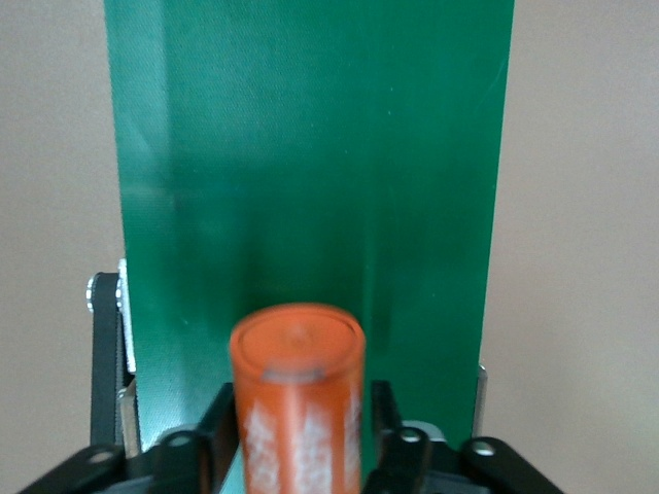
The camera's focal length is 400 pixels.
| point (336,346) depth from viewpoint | 13.1 cm. |
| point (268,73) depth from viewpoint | 14.2 cm. |
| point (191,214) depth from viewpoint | 14.7 cm. |
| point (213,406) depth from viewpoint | 13.8 cm. |
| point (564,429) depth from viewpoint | 29.0 cm. |
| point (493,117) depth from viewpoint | 15.8 cm. |
